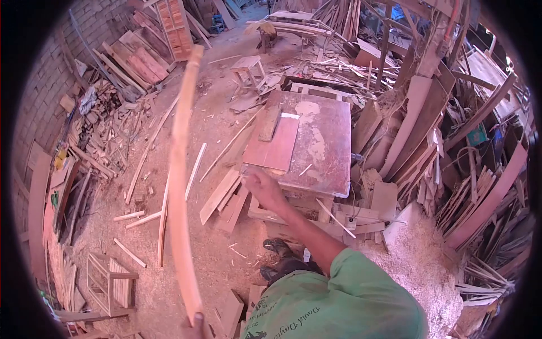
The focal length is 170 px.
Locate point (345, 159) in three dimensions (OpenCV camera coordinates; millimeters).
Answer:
(370, -75, 870)

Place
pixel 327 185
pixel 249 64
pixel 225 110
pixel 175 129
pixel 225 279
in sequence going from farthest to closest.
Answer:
pixel 225 110, pixel 249 64, pixel 225 279, pixel 327 185, pixel 175 129

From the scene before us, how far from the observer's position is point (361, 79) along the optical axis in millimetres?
2044

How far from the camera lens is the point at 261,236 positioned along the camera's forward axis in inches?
54.99

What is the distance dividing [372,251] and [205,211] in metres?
1.53

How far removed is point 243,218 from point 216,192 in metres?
0.35

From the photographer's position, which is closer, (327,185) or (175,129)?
(175,129)

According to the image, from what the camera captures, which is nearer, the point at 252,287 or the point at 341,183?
the point at 341,183

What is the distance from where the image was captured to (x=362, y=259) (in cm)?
33.6

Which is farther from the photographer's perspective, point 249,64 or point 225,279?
point 249,64

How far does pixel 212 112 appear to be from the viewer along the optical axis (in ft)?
6.81

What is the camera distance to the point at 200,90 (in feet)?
7.44

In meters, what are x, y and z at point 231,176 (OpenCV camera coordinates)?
(-0.405, 0.024, 1.529)

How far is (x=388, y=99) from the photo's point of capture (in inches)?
39.57

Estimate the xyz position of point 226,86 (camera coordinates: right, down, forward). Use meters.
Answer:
(-0.758, -1.324, 2.307)

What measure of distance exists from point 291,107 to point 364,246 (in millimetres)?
1304

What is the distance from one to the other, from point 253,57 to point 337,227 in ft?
6.83

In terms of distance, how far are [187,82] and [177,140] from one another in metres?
0.24

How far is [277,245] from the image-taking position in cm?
137.5

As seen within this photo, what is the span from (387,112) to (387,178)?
64.3cm

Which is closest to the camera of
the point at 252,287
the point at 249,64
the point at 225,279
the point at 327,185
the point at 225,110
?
the point at 327,185

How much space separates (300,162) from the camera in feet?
2.84

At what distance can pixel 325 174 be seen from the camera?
0.84 meters
